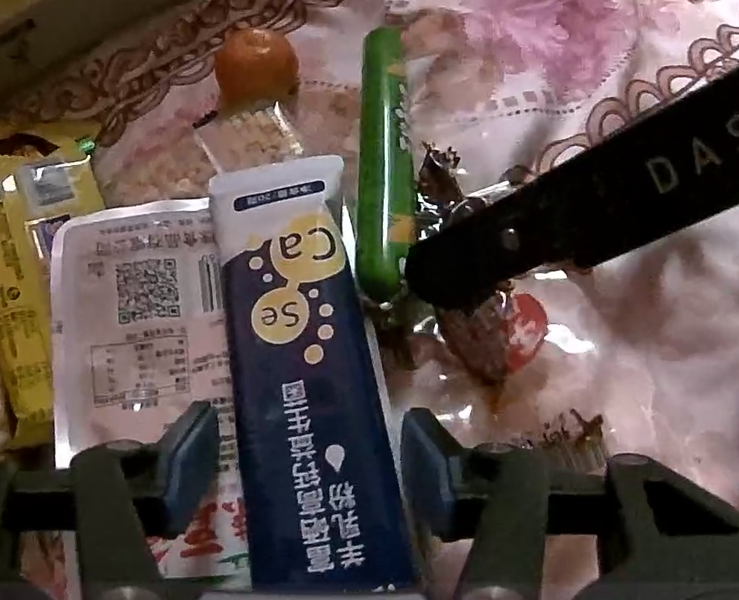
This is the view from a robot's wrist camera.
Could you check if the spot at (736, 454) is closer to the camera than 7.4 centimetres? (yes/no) no
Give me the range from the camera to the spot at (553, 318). 17.4 centimetres
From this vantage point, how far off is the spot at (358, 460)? 12.1 centimetres
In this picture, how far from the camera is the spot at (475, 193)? 20.3 centimetres
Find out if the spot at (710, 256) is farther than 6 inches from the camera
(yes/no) yes
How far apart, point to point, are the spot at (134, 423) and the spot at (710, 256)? 18.1 centimetres
